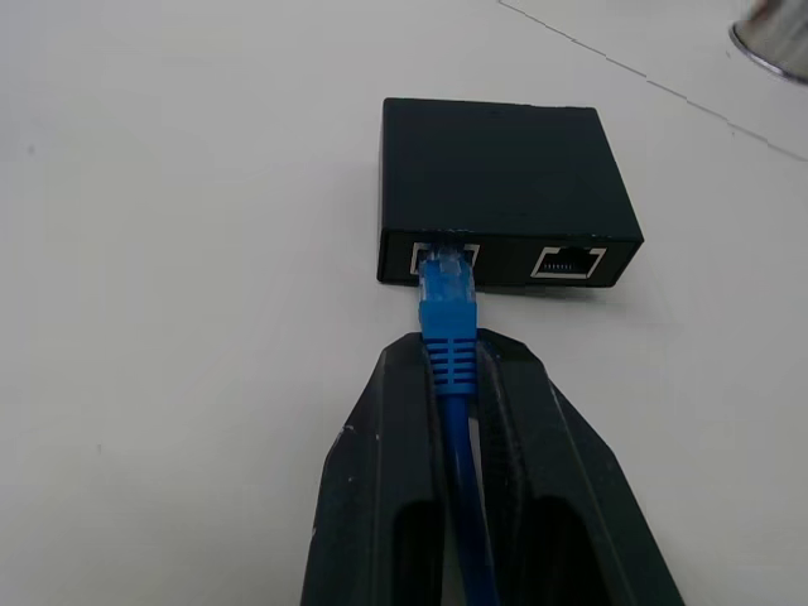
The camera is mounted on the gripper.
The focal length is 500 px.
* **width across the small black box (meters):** 0.06
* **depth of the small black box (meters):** 0.11
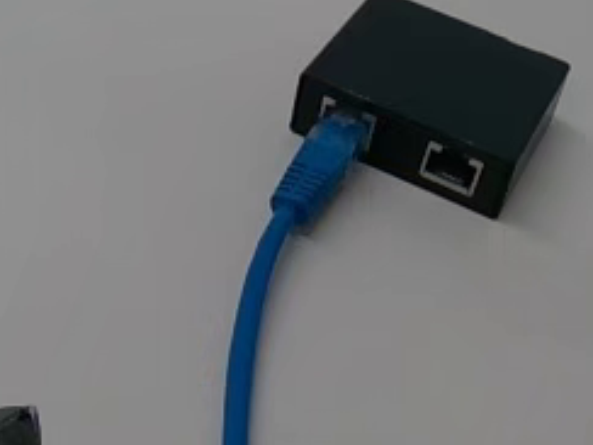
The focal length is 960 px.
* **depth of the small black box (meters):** 0.23
